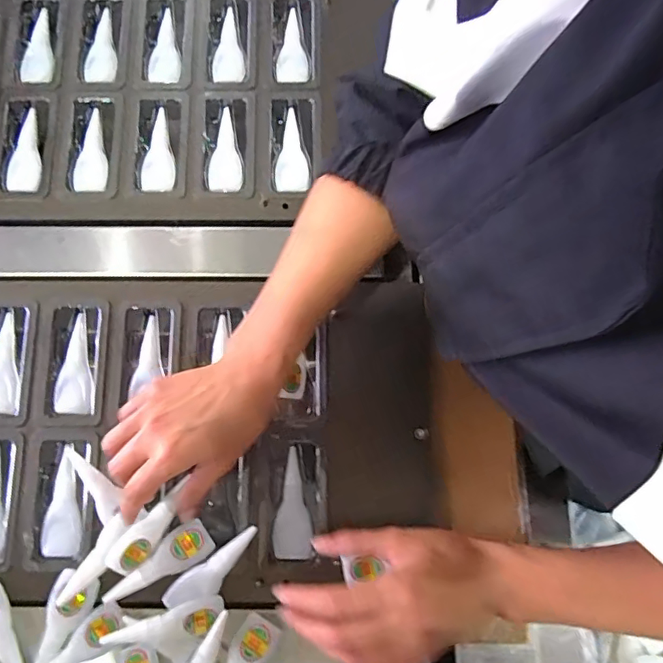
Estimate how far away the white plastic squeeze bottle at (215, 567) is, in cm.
39.7
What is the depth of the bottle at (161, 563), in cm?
39.7
